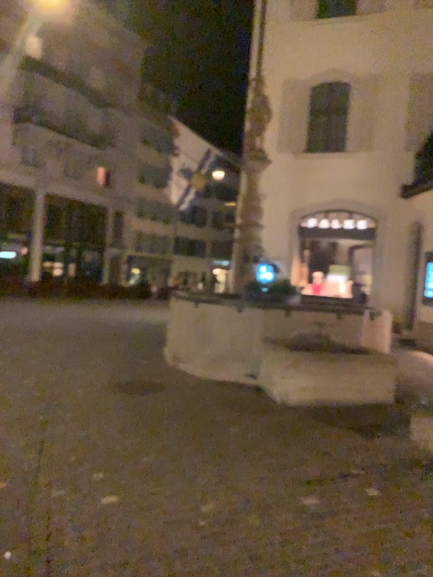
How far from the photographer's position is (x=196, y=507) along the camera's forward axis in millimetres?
3164

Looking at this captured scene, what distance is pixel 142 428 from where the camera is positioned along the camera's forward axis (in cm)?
458

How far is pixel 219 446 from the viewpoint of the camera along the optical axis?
4238 millimetres

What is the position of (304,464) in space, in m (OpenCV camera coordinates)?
(0.72, 1.47, 3.93)

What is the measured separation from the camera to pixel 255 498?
3320 mm

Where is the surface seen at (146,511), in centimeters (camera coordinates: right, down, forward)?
(-44, 145, 309)

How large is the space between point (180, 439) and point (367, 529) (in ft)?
6.06

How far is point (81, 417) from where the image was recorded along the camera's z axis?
15.5ft

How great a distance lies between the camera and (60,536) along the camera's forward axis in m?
2.80

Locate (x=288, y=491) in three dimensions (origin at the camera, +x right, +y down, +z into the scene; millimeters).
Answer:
(515, 1476, 3443)

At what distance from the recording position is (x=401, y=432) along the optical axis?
4.77m

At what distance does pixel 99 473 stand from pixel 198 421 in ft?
4.63

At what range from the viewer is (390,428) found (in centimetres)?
490

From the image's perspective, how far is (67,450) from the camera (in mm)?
3986
